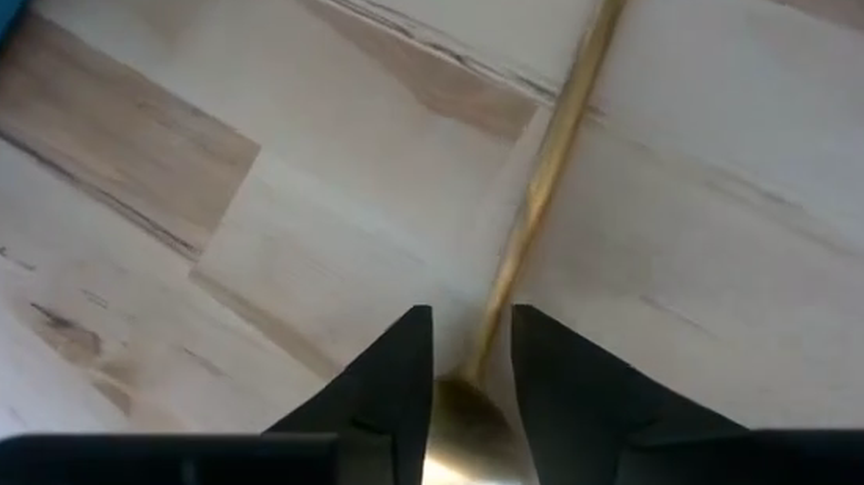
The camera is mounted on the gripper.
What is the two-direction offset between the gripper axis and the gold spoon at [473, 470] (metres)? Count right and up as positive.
0.000, -0.031
